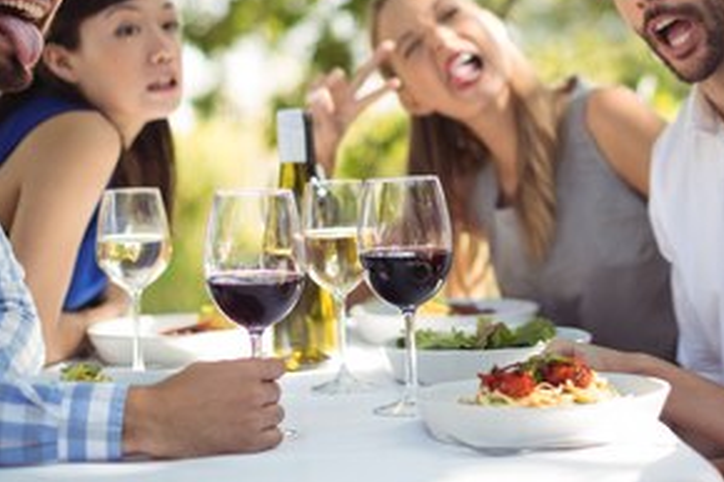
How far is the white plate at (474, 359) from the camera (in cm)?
252.1
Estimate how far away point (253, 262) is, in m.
2.291
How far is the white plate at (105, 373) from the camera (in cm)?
245.9
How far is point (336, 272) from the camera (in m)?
2.518
